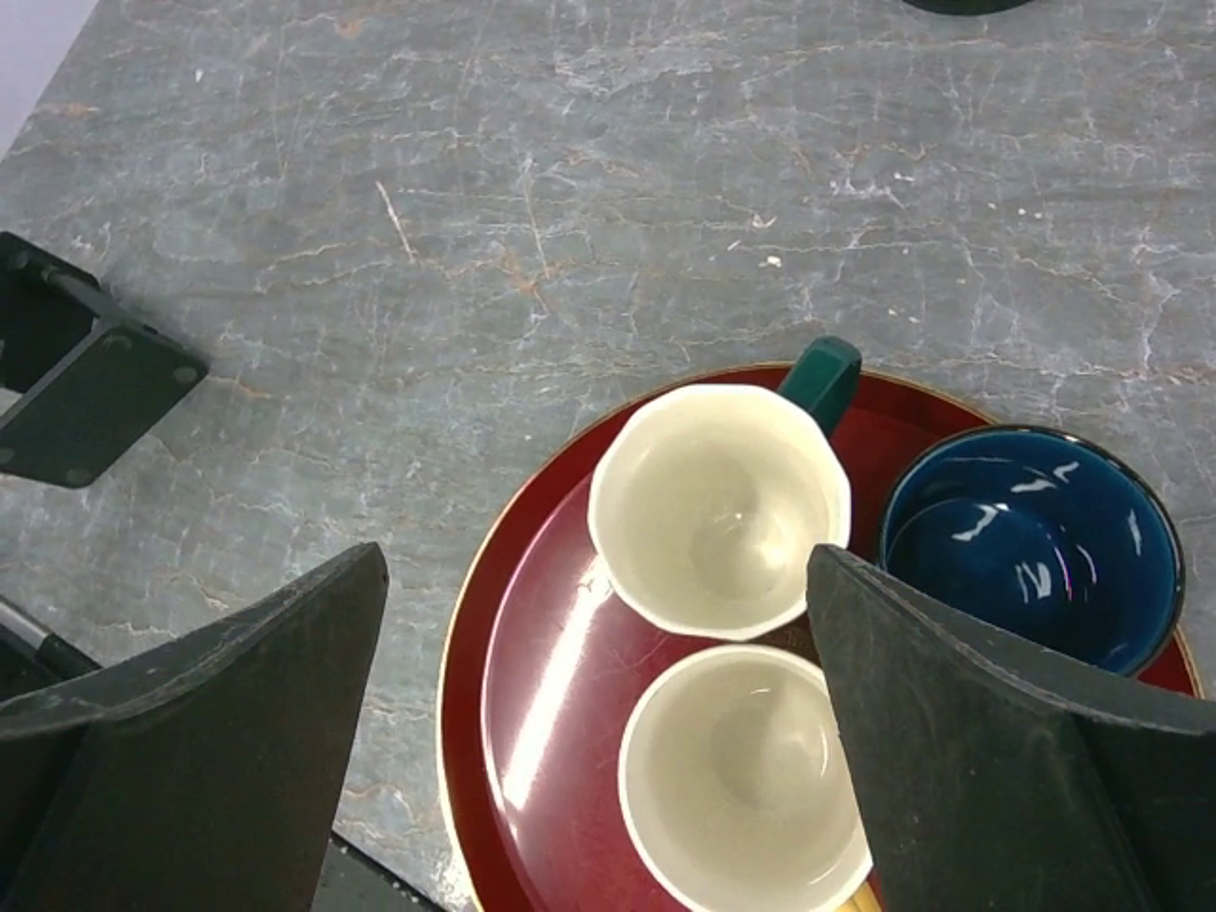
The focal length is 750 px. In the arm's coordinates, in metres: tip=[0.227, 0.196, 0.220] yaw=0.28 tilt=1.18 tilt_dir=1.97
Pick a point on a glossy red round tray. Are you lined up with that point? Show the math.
Glossy red round tray: pixel (551, 664)
Where the gripper would land, going straight down: (680, 607)
Error right in the picture ≈ -0.082 m
Error up in the picture ≈ -0.013 m
Picture right, in the arm's axes = (cos(yaw), sin(yaw)) = (cos(0.28), sin(0.28)) = (0.961, 0.276)
Picture up, in the arm's axes = (-sin(yaw), cos(yaw)) = (-0.276, 0.961)
Move = error right × picture right + error up × picture up = -0.082 × (0.961, 0.276) + (-0.013) × (-0.276, 0.961) = (-0.075, -0.035) m
New position = tip + move = (0.227, 0.196) + (-0.075, -0.035) = (0.152, 0.161) m
Length of the move = √((-0.075)² + (-0.035)²) = 0.083 m
Lined up (within 0.02 m)? 0.083 ≥ 0.02, so no
